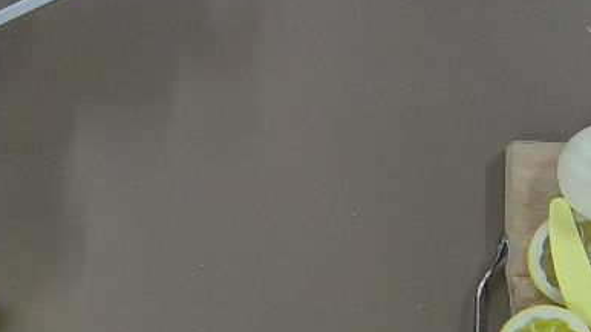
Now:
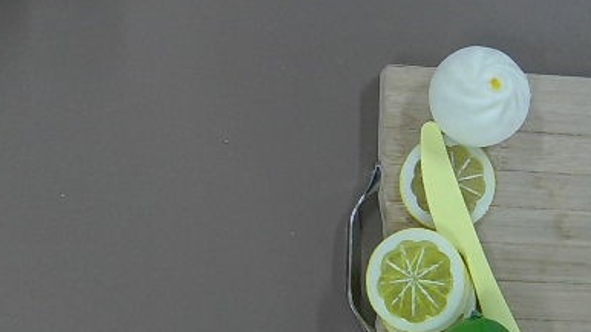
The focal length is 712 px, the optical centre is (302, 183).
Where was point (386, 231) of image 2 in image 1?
[514, 306]
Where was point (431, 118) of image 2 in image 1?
[559, 194]
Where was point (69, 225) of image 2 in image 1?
[209, 294]
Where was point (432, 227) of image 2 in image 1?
[562, 304]
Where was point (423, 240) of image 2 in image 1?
[553, 318]
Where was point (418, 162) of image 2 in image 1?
[547, 238]
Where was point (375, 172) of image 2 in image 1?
[502, 247]
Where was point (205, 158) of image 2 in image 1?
[335, 231]
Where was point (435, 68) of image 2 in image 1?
[563, 144]
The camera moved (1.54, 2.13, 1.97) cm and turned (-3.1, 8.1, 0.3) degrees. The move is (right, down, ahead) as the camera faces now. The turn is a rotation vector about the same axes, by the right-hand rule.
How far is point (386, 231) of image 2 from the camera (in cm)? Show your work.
Match in image 1: (514, 306)
Lens distortion: small
With the camera's turn undone = (514, 306) rotated by (3.1, -8.1, -0.3) degrees = (407, 263)
Shift in y = 263 - 231 = 32 px
Pixels from centre = 263 - 183 = 80 px
Depth = (focal length · move down - pixels from centre · move ahead) / shift = (712 · 2.13 - 80 · 1.97) / 32 = (1516.56 - 157.6) / 32 = 1358.96 / 32 = 42.5 cm
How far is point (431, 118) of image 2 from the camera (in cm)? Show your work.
Match in image 1: (559, 194)
Lens distortion: small
With the camera's turn undone = (559, 194) rotated by (3.1, -8.1, -0.3) degrees = (450, 155)
Shift in y = 155 - 118 = 37 px
Pixels from centre = 155 - 183 = -28 px
Depth = (focal length · move down - pixels from centre · move ahead) / shift = (712 · 2.13 - (-28) · 1.97) / 37 = (1516.56 - (-55.16)) / 37 = 1571.72 / 37 = 42.5 cm
